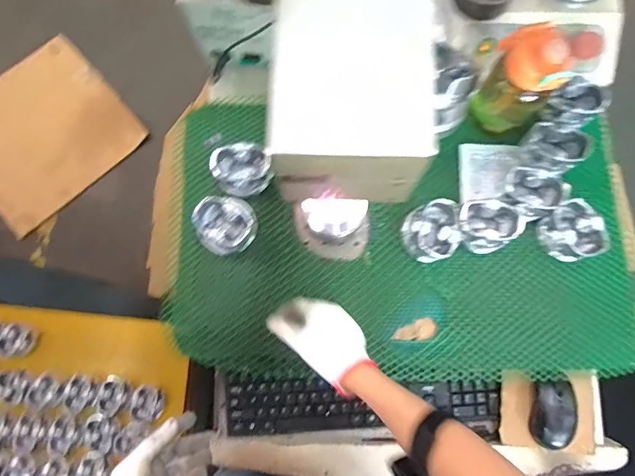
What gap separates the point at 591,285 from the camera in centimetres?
62.0

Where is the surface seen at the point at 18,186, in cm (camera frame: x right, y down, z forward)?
(-101.0, -17.4, 140.7)

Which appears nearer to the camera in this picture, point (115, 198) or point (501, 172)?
point (501, 172)

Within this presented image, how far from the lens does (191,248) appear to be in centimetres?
63.1

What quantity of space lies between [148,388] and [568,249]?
2.952 ft

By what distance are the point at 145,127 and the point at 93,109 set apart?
0.207 meters

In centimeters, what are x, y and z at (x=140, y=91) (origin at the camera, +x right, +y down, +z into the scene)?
(-62.3, -51.6, 147.8)

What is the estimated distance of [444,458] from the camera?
1.228ft

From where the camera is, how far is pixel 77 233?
141.3 centimetres

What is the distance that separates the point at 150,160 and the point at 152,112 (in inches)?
6.40

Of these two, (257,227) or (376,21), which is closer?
(376,21)

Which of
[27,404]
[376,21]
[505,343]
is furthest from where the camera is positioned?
[27,404]

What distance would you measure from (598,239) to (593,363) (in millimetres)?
175

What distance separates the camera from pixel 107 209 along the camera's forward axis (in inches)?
55.94

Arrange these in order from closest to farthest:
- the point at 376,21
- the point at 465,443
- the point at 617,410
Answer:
the point at 376,21 < the point at 465,443 < the point at 617,410

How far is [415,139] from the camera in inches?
9.62

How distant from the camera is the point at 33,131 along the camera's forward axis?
142.3cm

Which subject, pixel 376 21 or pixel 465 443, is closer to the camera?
pixel 376 21

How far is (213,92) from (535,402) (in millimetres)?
693

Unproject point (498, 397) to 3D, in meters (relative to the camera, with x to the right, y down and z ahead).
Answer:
(0.274, 0.240, 0.645)

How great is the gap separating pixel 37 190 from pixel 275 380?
120.9 centimetres

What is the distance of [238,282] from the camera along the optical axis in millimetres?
621

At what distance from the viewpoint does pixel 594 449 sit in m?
0.628
